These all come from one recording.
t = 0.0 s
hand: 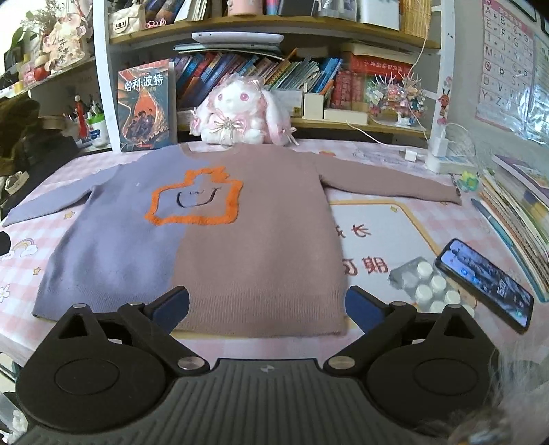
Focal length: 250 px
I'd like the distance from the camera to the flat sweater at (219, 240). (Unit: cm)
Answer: ~29.3 centimetres.
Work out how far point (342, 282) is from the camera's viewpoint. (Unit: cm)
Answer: ~23.6 centimetres.
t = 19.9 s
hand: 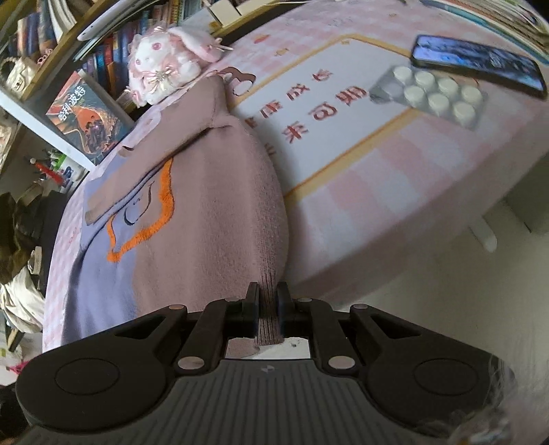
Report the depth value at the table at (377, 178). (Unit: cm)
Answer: ~16.8 centimetres.
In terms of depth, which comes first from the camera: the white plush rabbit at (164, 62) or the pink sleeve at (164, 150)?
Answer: The pink sleeve.
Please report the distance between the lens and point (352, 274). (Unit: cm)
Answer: ~15.2 centimetres.
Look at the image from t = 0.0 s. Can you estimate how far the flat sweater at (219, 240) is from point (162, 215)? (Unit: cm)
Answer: ~10.1 centimetres.
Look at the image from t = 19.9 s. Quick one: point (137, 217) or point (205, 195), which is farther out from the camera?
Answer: Point (137, 217).
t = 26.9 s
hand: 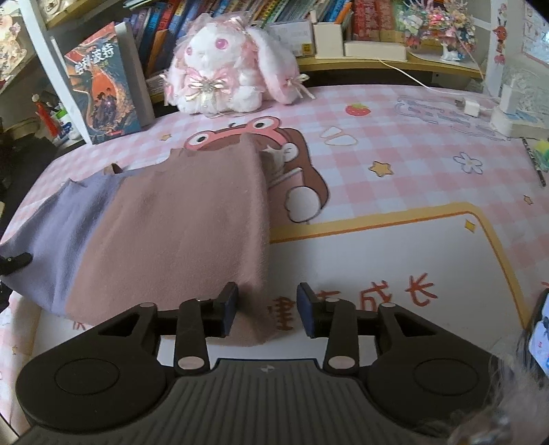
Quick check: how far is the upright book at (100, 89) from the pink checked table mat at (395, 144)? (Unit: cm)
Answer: ~51.4 centimetres.
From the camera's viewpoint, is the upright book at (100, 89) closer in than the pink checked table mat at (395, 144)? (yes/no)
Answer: No.
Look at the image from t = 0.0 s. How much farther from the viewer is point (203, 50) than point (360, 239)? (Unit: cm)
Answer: ~23.6 centimetres.
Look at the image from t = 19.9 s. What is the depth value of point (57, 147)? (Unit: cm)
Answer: ~51.6 centimetres.
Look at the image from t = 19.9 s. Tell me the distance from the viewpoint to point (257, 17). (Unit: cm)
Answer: ~47.4 centimetres.
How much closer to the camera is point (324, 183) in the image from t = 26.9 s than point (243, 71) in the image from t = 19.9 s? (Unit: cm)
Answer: 12.3 centimetres.
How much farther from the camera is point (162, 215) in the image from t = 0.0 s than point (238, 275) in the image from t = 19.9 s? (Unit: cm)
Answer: 16.9 centimetres.
